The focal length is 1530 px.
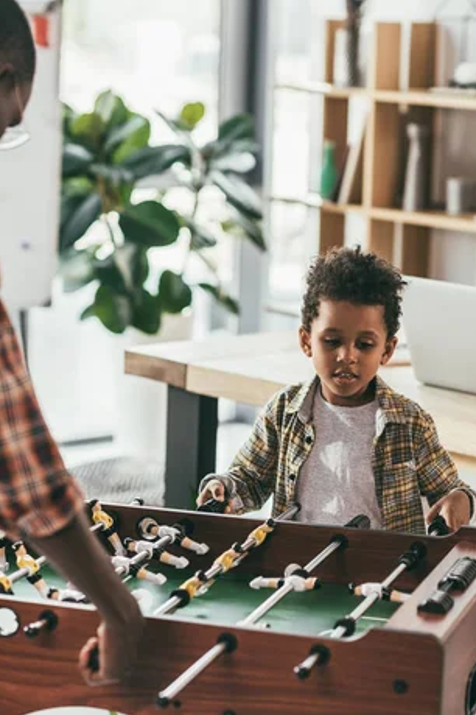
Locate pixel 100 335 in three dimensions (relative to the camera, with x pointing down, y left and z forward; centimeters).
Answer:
(-8, 54, 597)

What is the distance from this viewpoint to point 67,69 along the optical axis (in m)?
5.78

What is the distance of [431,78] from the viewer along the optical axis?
541cm

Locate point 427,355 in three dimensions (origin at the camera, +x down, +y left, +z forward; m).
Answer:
(0.00, -0.42, 3.40)

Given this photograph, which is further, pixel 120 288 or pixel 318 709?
pixel 120 288

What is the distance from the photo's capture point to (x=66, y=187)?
17.6ft

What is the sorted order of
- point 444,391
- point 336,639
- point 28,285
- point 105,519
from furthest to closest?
point 28,285
point 444,391
point 105,519
point 336,639

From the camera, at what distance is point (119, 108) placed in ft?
17.5

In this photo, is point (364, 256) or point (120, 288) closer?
point (364, 256)

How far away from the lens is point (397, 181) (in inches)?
216

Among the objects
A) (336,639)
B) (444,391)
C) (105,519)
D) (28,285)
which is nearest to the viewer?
(336,639)

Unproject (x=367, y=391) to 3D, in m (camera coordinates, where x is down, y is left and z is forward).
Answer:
(0.06, -0.22, 2.65)

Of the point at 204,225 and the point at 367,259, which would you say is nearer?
the point at 367,259

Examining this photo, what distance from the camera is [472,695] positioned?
197cm

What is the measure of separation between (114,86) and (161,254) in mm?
696

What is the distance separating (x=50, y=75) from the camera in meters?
4.97

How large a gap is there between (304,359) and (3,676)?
183 centimetres

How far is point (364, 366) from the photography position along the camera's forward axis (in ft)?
8.41

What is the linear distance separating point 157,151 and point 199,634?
12.2ft

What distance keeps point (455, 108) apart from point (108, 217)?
1.29 metres

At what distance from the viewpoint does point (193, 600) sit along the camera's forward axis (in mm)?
2157

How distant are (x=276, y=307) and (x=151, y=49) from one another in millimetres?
1122

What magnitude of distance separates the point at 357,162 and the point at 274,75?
2.65 feet
